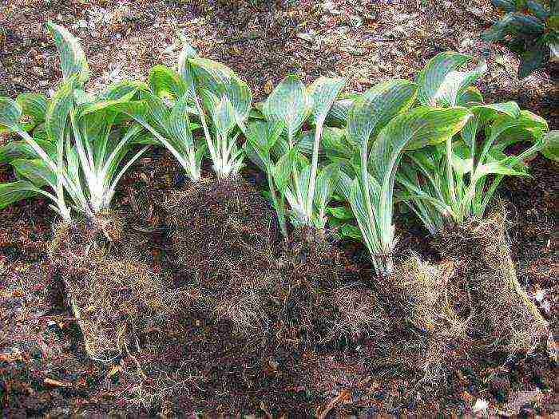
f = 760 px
The variegated hosta clump at 220,198 is how far from the camera?
Options: 1.3 meters | 0.7 meters
1.3 meters
Could you estimate how far the clump of soil at 223,250 is from the camera?
Options: 3.8 meters | 6.5 meters | 1.3 meters | 2.2 meters
1.3 meters
How long would a straight line from the green hosta leaf at 414,136 to the exposed root at 107,285 be?
Options: 1.1 meters | 0.6 meters
0.6 meters
Does the camera see the hosta plant at 383,156 from a shorter distance than pixel 41,82?
Options: No | Yes
Yes
Tell me the distance from the camera to the exposed root at 107,285.
Options: 2.7 meters | 1.3 meters
1.3 meters
